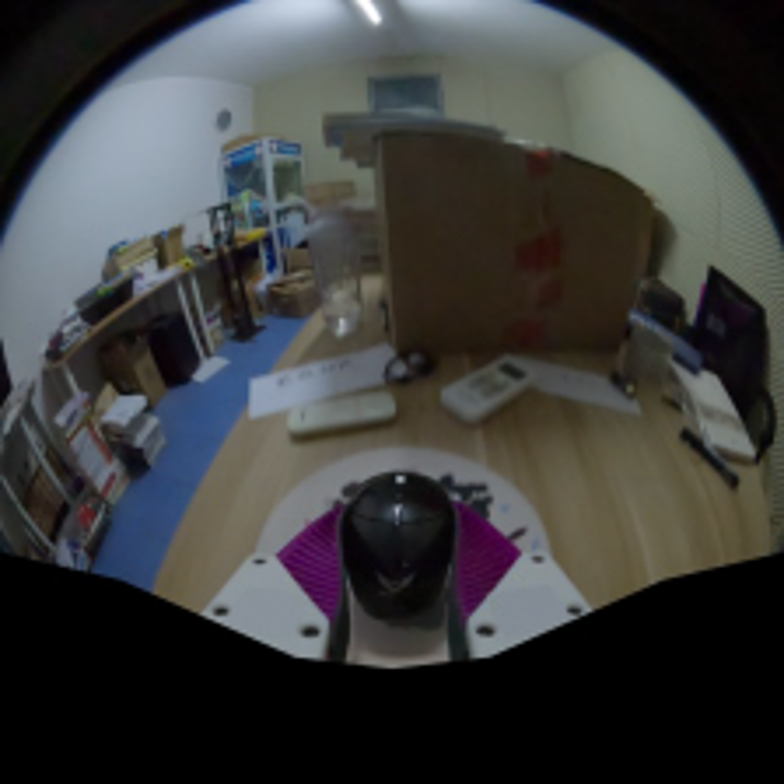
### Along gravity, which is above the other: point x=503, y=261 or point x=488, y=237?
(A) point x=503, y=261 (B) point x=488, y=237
(B)

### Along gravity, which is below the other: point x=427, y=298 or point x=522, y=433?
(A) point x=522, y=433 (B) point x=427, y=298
(A)

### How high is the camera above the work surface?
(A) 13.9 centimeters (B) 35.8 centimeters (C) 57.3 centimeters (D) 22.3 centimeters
(D)

